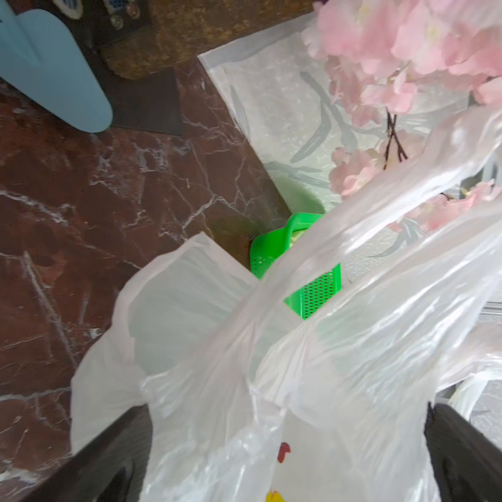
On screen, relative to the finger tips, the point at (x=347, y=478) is lower.
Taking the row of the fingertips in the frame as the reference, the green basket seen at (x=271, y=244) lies above it.
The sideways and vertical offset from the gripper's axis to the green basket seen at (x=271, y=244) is 2.8 cm left and 11.2 cm down.
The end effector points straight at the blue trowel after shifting 21.0 cm left and 12.2 cm up.
